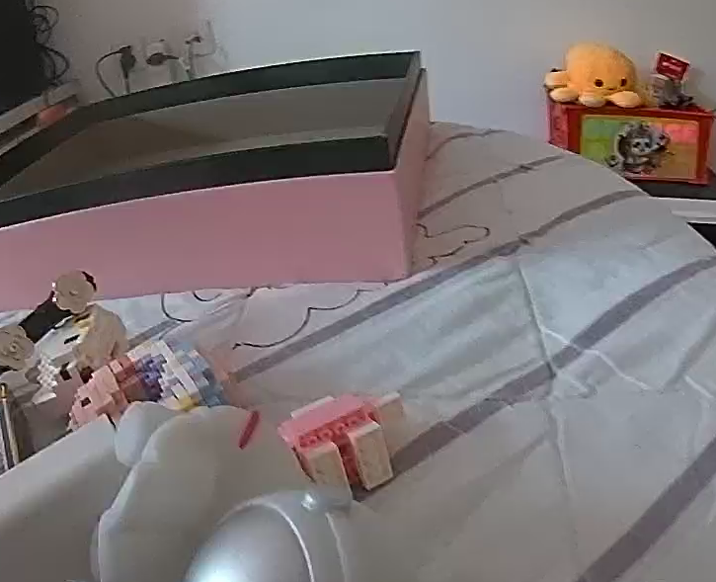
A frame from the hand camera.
The vector from the plush toy at (596, 76) to the flower hair clip at (17, 345) has a length of 1.134 m.
The vector from the striped sheet at (570, 434) to the white block at (27, 523) has a length of 0.136 m.
The vector from the spot at (342, 111) to the spot at (235, 237) has a length of 0.226 m.
The vector from the spot at (48, 414) to the spot at (398, 141) has a length of 0.166 m.
The vector from the spot at (650, 315) to the spot at (448, 30) has a length of 1.195 m.
Between the spot at (650, 315) and the striped sheet at (570, 434), the greater distance from the camera belongs to the spot at (650, 315).
The estimated depth of the plush toy at (596, 76) from the camera is 1.067 m.
The z-distance from the camera to the flower hair clip at (17, 345) is 0.195 m.
